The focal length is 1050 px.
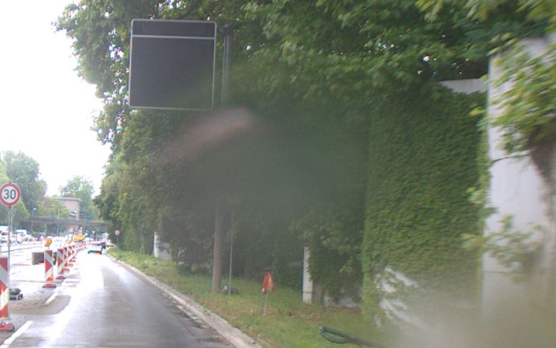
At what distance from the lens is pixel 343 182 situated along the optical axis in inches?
881

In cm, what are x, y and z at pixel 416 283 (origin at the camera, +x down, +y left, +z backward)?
(180, -237, -1833)

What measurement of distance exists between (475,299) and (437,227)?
1.30m

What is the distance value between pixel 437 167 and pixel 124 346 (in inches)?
244

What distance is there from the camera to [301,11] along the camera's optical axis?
20.4 meters

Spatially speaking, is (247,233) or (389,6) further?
(247,233)

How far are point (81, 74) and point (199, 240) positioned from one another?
320 inches

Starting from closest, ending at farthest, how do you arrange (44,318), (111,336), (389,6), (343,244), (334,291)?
(111,336), (389,6), (44,318), (343,244), (334,291)

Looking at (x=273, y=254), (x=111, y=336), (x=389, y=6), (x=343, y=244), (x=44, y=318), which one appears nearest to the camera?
(x=111, y=336)

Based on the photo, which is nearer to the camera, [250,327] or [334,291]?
[250,327]

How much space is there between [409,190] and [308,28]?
3640mm

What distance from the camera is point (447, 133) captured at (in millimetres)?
18032

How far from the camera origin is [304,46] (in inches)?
861

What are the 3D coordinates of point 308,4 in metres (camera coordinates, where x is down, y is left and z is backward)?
(-3.03, -0.55, -20.06)

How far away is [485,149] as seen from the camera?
52.6 feet

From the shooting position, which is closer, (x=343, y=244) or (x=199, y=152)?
(x=343, y=244)

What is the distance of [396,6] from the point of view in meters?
18.7

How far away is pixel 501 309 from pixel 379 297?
4793mm

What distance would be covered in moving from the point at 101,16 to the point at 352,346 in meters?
24.3

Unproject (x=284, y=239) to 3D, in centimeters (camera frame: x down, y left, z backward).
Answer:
(186, -20, -3116)

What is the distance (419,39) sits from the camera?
60.1 feet

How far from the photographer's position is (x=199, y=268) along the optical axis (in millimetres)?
42194

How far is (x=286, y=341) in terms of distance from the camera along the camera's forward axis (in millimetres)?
14453
